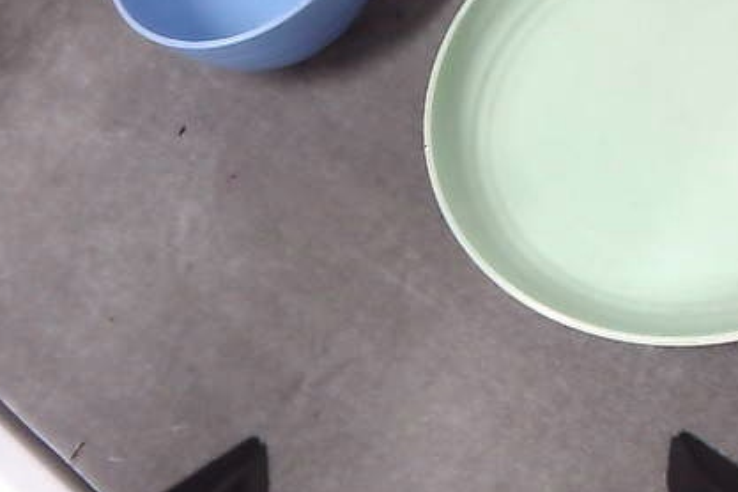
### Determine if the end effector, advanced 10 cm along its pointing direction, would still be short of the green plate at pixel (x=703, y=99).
Yes

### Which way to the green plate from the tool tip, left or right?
Right

